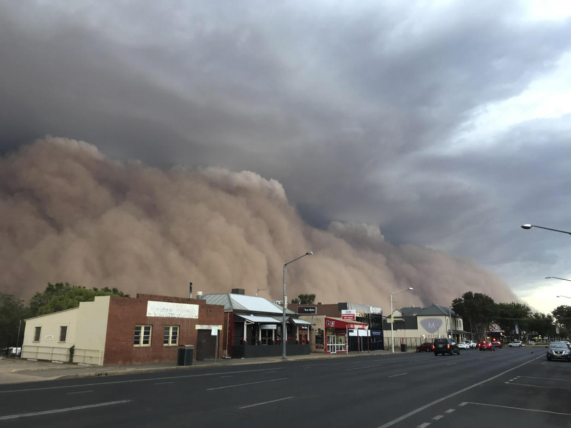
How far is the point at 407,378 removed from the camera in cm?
2045

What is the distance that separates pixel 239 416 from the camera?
10.2 meters

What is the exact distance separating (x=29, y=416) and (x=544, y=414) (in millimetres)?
13415

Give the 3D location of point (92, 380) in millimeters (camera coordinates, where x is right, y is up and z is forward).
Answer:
(-9464, -8156, 20000)

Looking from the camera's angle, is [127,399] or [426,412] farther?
[127,399]

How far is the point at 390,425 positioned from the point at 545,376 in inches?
716

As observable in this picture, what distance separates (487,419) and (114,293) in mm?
74774

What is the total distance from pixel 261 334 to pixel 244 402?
110ft

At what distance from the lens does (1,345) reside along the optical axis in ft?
213

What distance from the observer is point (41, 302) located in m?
75.3

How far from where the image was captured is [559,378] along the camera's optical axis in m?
21.2

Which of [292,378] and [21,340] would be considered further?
[21,340]

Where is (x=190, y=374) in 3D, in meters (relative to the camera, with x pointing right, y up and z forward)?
(-5.26, -8.91, 22.59)

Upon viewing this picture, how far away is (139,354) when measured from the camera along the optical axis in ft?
97.8

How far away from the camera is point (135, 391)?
49.6 ft

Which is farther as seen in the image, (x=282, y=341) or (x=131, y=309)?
(x=282, y=341)

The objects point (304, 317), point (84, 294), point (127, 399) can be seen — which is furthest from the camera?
point (84, 294)

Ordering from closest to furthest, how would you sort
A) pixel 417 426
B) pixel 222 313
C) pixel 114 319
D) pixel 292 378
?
1. pixel 417 426
2. pixel 292 378
3. pixel 114 319
4. pixel 222 313

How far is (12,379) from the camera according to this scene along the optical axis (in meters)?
19.4

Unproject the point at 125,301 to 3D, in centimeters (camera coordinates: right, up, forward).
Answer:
(-1172, -639, 2989)

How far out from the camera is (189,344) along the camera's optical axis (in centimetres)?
3412

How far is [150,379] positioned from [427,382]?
13.1 metres

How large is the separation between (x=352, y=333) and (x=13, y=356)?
38.9m
